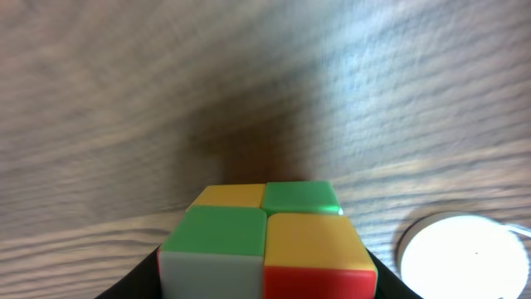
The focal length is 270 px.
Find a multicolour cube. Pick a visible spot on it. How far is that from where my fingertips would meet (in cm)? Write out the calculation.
Where the fingertips would meet: pixel (263, 245), depth ≈ 9.5 cm
Multicolour cube: pixel (236, 254), depth ≈ 6.3 cm
Ahead = object depth - fingertip depth = 6.3 - 9.5 = -3.2 cm
Right of the fingertips ≈ -0.6 cm
Down from the fingertips ≈ -0.9 cm
Straight-line distance = sqrt(ahead^2 + right^2 + down^2) = sqrt((-3.2)^2 + (-0.6)^2 + (-0.9)^2) = 3.4 cm
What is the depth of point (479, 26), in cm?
10.9
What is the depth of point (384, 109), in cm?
12.0
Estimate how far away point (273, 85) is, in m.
0.12
